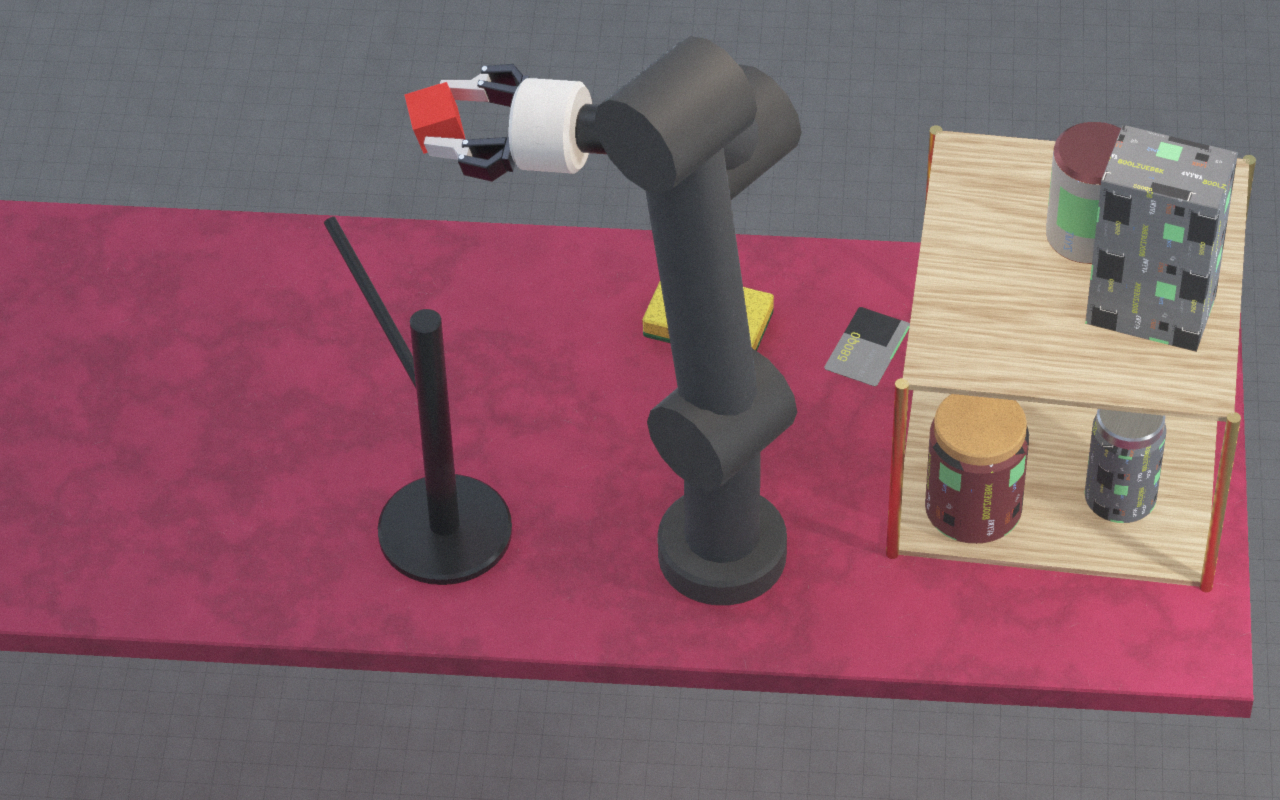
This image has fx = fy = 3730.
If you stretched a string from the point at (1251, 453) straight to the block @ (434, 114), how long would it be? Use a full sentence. The point at (1251, 453) and the block @ (434, 114) sit about 1.43 meters from each other.
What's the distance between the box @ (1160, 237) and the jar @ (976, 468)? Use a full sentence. distance from the box @ (1160, 237) to the jar @ (976, 468) is roughly 0.29 meters
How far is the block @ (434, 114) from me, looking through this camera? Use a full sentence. Looking through the camera, the block @ (434, 114) is about 3.24 meters away.
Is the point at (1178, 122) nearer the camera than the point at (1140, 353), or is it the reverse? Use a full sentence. Depth-wise, of the point at (1178, 122) and the point at (1140, 353), the nearer is the point at (1140, 353).
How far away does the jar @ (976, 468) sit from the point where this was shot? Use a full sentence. The distance between the lens and the jar @ (976, 468) is 3.28 meters.
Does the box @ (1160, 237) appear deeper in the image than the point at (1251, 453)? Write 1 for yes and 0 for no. 0
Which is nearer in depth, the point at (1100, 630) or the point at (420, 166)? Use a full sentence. In the comparison between the point at (1100, 630) and the point at (420, 166), the closer to the camera is the point at (1100, 630).
